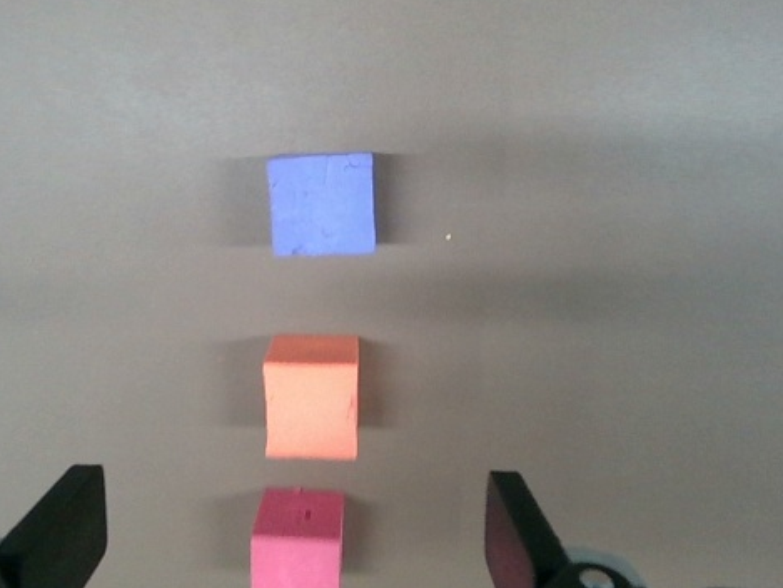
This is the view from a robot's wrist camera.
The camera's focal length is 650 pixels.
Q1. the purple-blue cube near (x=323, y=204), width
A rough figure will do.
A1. Maybe 0.06 m.

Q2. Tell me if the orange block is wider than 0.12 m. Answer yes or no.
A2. No

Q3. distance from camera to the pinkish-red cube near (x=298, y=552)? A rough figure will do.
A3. Maybe 0.43 m.

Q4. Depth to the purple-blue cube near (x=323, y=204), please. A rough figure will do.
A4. About 0.38 m.

